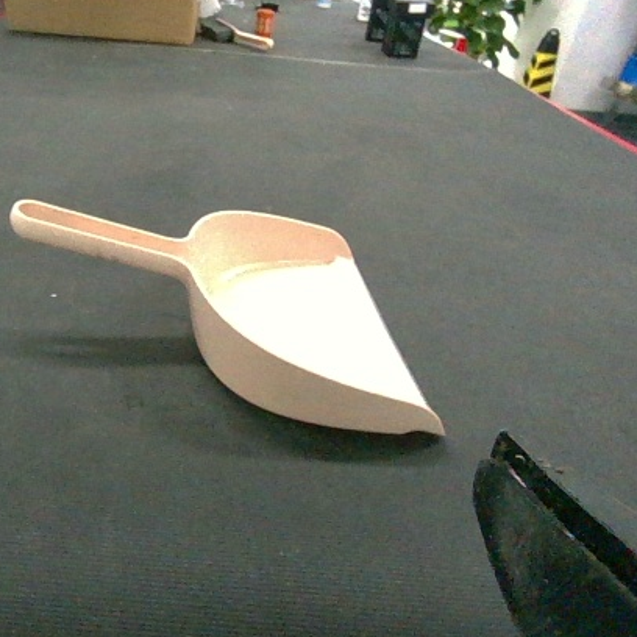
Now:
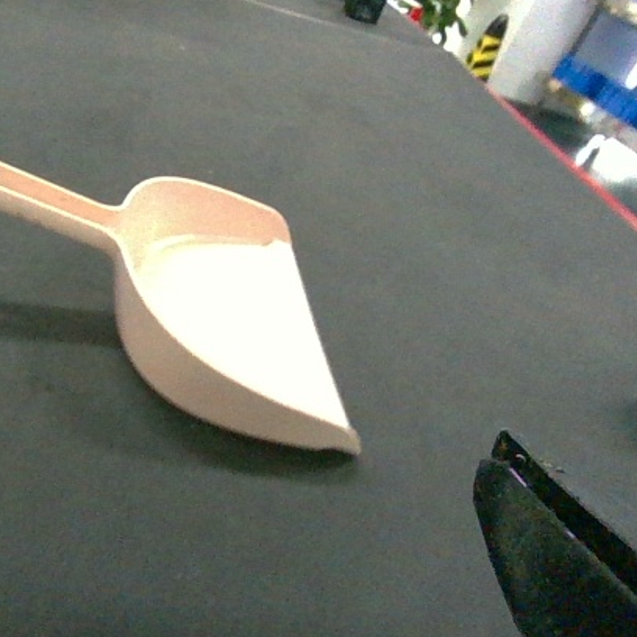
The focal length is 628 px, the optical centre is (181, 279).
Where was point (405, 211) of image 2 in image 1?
[466, 219]
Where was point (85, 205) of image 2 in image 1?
[155, 240]
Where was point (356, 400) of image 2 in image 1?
[436, 389]
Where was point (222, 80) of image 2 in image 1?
[271, 129]
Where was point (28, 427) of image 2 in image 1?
[127, 437]
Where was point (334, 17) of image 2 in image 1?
[373, 59]
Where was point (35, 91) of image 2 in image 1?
[100, 163]
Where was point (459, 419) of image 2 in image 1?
[546, 398]
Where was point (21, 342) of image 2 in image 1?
[112, 369]
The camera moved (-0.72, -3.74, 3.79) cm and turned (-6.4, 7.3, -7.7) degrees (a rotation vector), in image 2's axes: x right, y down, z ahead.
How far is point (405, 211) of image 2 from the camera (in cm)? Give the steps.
In image 1: (466, 219)
Lens distortion: small
With the camera's turn undone = (466, 219) rotated by (6.4, -7.3, 7.7) degrees = (387, 184)
Disparity in y = 184 - 211 = -27 px
Pixels from centre = 184 - 279 = -95 px
Depth = (focal length · move down - pixels from centre · move ahead) / disparity = (628 · (-3.74) - (-95) · 3.79) / (-27) = (-2348.72 - (-360.05)) / (-27) = -1988.67 / (-27) = 73.7 cm
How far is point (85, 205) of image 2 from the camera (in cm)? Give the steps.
In image 1: (155, 240)
Lens distortion: small
With the camera's turn undone = (155, 240) rotated by (6.4, -7.3, 7.7) degrees = (84, 159)
Disparity in y = 159 - 205 = -46 px
Pixels from centre = 159 - 279 = -120 px
Depth = (focal length · move down - pixels from centre · move ahead) / disparity = (628 · (-3.74) - (-120) · 3.79) / (-46) = (-2348.72 - (-454.8)) / (-46) = -1893.92 / (-46) = 41.2 cm
